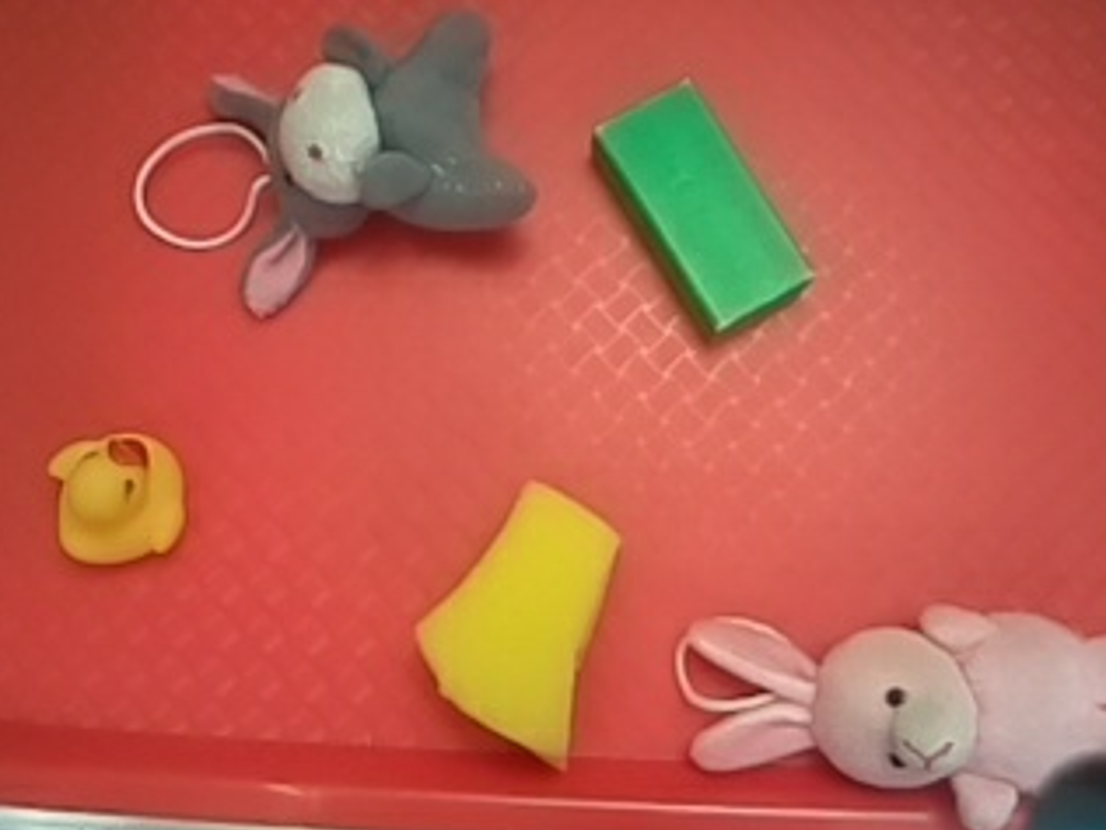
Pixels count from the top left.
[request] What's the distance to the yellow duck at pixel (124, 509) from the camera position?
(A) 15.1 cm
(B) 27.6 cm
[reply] (B) 27.6 cm
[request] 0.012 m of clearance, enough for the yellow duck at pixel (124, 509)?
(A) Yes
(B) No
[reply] (B) No
